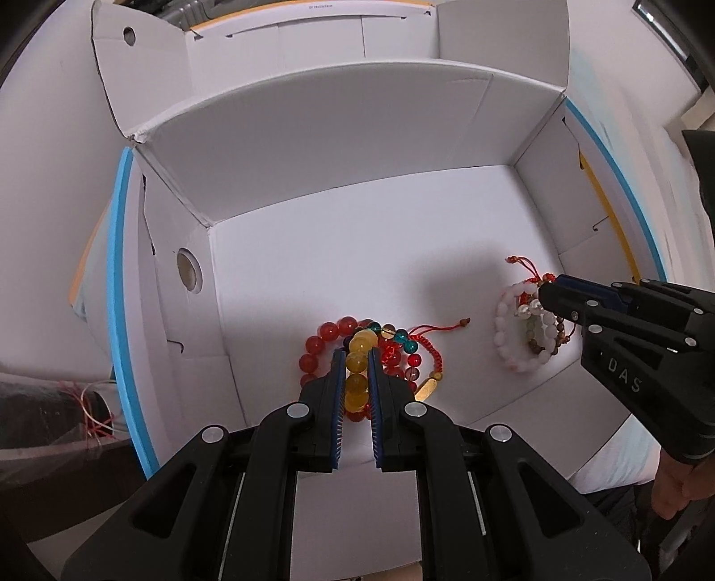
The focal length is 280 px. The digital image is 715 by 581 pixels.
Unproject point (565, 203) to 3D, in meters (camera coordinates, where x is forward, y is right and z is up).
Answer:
(0.196, 0.203, 0.087)

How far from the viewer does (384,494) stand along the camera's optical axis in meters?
0.17

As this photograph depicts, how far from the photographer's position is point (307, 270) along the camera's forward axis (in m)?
0.21

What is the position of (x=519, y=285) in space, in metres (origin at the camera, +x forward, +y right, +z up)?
(0.212, 0.145, 0.007)

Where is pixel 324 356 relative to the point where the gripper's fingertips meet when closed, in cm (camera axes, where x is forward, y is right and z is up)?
(6.0, -2.1, -1.0)

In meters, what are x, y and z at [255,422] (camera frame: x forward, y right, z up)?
(0.181, -0.074, -0.096)

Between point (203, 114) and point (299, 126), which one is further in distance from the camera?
point (299, 126)

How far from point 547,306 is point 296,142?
196mm

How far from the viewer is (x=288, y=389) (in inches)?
7.41

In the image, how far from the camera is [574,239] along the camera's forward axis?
0.20m

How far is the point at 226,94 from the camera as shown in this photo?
4.20 inches

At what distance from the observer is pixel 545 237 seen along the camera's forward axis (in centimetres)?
22.9

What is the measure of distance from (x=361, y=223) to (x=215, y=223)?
12.6 cm

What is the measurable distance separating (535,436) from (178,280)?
311 millimetres

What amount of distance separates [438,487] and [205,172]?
0.20 m

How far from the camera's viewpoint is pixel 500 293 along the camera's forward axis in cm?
21.2

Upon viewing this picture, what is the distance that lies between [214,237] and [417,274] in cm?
17.2

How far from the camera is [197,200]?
176 millimetres

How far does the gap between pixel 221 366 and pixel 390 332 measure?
0.12 metres

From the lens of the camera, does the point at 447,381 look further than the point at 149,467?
Yes

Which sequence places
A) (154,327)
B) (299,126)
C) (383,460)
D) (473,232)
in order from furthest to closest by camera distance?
(473,232) → (299,126) → (154,327) → (383,460)

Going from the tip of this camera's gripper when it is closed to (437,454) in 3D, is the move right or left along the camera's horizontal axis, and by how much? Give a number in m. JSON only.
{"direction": "right", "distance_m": 0.020}

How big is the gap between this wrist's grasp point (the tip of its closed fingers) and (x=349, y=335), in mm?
58

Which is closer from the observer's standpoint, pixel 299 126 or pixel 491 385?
pixel 299 126

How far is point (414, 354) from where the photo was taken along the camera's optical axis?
18.2cm

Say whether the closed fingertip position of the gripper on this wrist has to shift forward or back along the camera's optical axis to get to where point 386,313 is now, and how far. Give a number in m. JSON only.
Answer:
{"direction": "forward", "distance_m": 0.073}

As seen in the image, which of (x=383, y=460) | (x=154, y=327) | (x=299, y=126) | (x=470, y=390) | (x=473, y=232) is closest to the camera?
(x=383, y=460)
